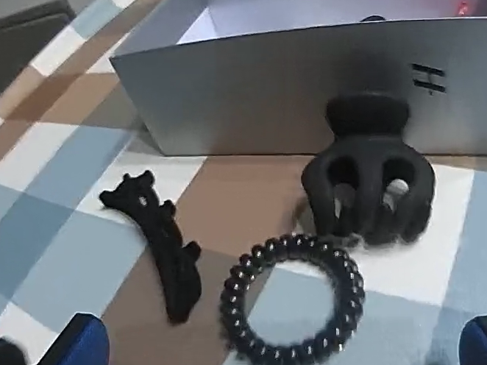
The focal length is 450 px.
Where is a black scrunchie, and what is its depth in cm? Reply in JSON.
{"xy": [272, 359], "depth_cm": 14.0}
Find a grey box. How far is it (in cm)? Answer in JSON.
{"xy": [235, 66], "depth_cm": 17.7}
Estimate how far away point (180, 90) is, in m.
0.195
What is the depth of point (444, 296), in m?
0.142
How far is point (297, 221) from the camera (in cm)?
18.2
